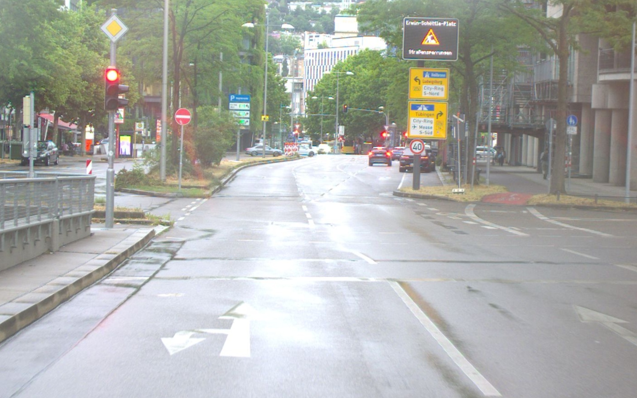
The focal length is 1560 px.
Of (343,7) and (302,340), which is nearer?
(302,340)

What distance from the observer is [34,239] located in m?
20.9

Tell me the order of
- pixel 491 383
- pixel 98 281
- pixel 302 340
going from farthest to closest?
pixel 98 281
pixel 302 340
pixel 491 383

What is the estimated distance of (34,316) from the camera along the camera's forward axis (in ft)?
48.2

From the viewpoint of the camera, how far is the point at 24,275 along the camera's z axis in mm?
18283

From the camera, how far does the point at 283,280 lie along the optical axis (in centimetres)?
2068

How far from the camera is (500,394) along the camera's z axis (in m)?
11.0

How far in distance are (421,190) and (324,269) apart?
3596cm

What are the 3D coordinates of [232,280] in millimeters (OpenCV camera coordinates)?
(-1110, 1038, 20161)

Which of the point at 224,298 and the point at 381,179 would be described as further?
the point at 381,179

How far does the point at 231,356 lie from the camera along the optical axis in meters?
12.7

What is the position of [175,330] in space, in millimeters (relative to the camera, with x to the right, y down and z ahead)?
(-1324, 1206, 14432)

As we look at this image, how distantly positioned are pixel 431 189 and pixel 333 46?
6.74 m

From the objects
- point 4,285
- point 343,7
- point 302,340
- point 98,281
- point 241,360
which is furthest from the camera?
point 343,7

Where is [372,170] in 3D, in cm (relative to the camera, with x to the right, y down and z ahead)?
(205, -106, 5979)

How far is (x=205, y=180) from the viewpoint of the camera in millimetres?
59989

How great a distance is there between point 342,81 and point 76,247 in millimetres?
36179

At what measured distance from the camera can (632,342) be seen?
46.2 ft

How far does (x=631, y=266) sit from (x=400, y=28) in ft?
130

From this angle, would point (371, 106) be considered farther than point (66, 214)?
Yes

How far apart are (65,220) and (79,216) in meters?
1.41

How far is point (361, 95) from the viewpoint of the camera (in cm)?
5978

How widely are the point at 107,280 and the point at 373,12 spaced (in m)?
42.5
